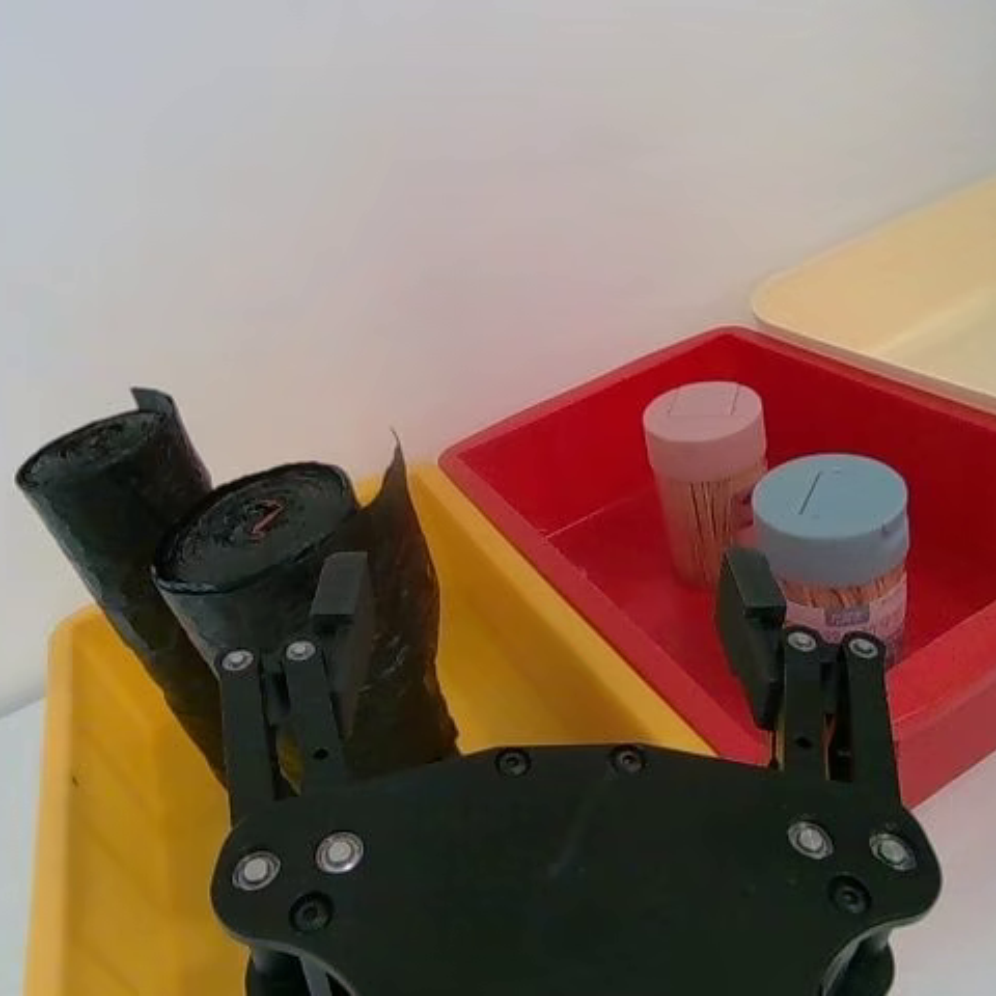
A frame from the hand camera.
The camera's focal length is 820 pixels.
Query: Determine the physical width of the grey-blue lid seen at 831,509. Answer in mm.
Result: Roughly 48 millimetres
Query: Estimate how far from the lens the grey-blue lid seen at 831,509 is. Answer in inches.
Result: Roughly 10.8 inches
